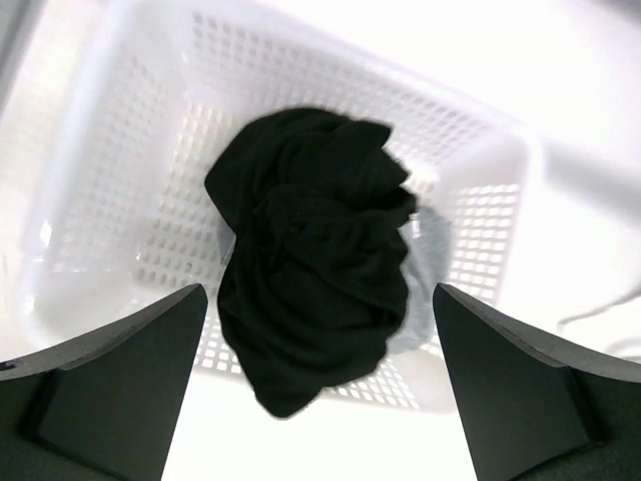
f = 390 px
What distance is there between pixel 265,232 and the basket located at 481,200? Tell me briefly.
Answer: approx 21.9 centimeters
